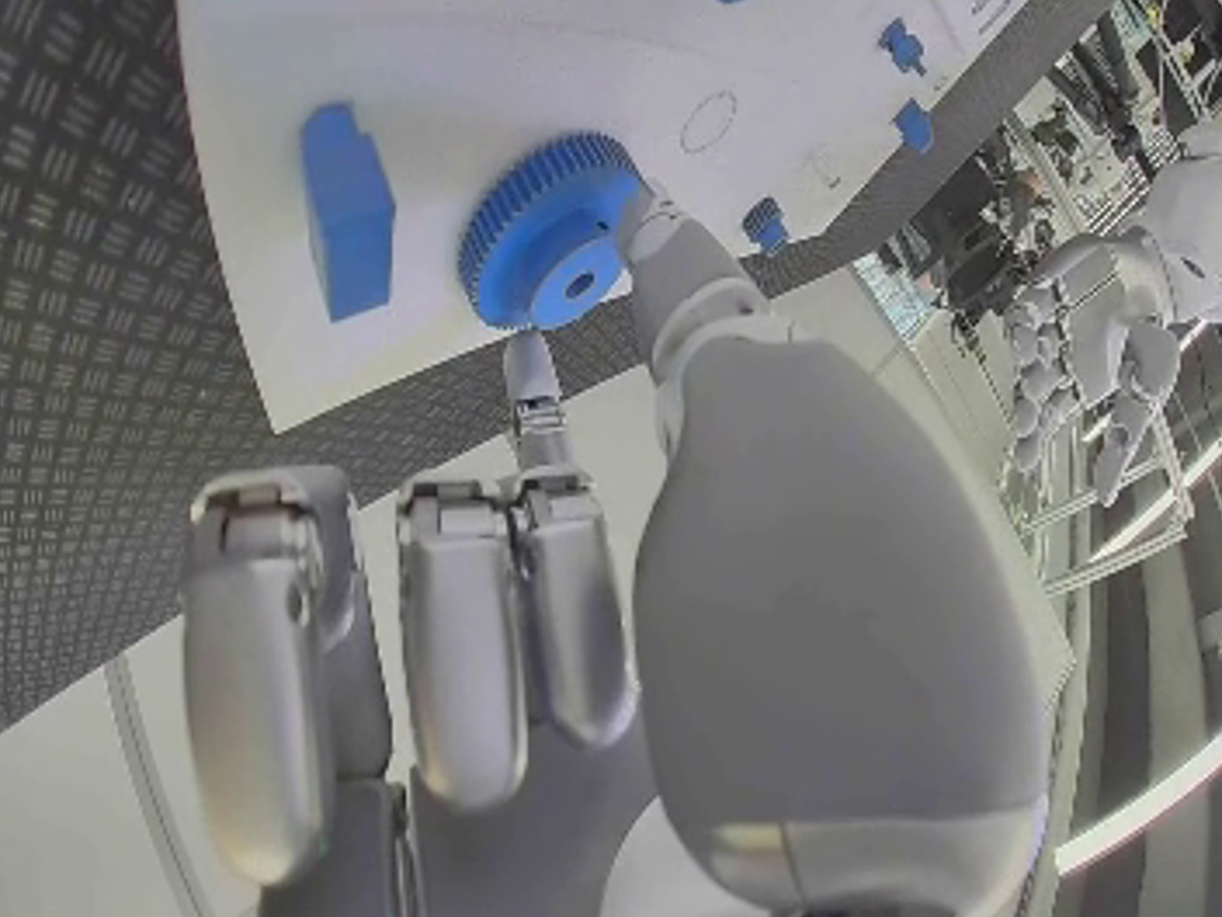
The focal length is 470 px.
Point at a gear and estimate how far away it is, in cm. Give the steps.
Position in the image: (546, 227)
Edges: (477, 314), (629, 162)
Apparent size = √((629 - 477)² + (314 - 162)²) = 215 px
Actual size ≈ 5.5 cm
Depth = focal length × actual size / apparent size = 470 × 5.5 / 215 = 12.0 cm
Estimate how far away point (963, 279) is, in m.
1.50
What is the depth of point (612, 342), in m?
0.28
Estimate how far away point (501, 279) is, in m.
0.12
